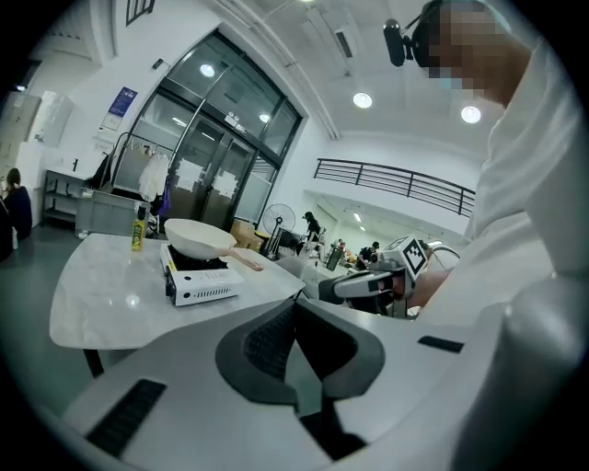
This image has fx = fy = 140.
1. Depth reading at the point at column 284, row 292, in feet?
~2.3 feet
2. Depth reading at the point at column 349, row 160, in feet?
~13.5 feet
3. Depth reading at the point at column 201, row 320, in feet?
~1.1 feet
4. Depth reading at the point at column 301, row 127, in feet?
~12.3 feet
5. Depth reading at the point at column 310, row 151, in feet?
~13.8 feet
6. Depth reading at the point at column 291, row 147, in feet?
~12.5 feet
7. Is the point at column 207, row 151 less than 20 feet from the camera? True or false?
true
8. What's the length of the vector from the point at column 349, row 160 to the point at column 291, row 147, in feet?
~6.4 feet
